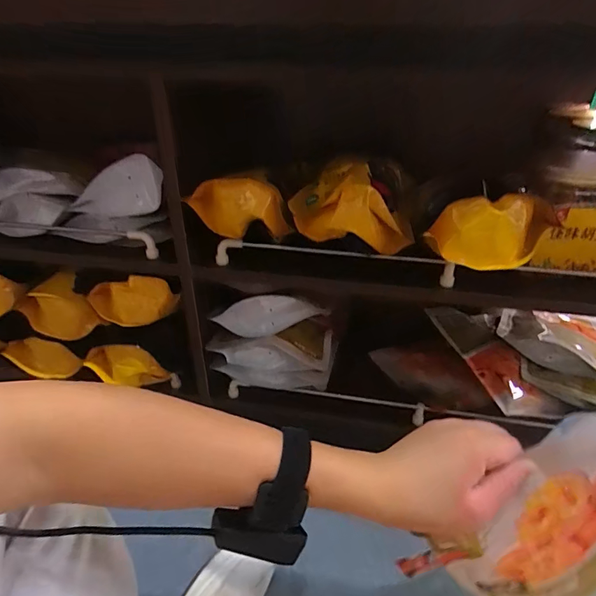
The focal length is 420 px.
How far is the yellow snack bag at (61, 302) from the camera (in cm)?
56.6
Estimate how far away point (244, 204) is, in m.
0.437
